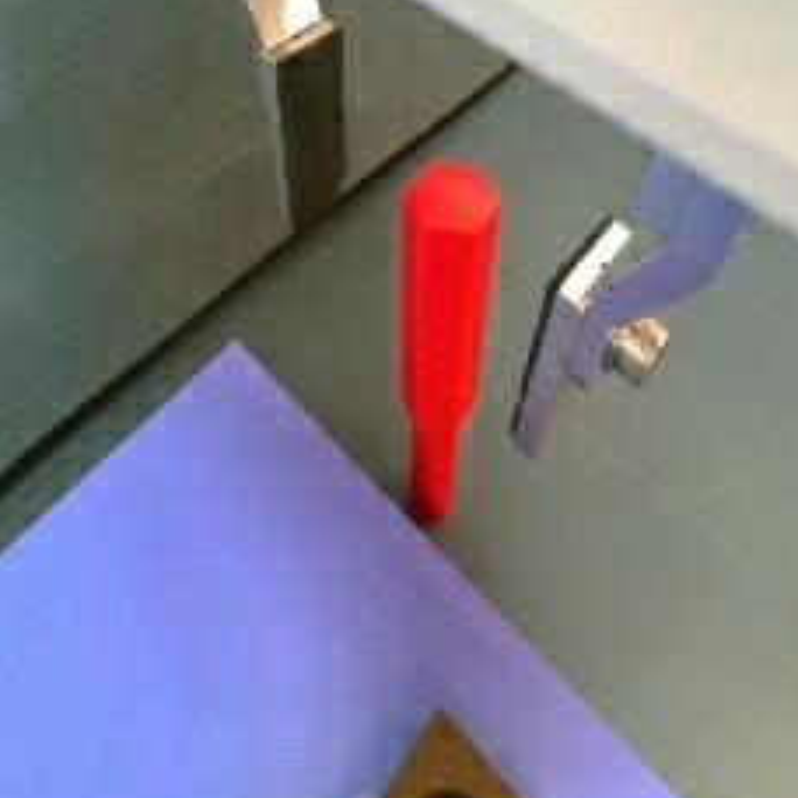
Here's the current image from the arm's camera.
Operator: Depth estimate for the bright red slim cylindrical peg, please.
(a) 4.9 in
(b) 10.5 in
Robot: (a) 4.9 in
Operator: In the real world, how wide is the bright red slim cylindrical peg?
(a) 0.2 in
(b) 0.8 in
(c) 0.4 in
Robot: (b) 0.8 in
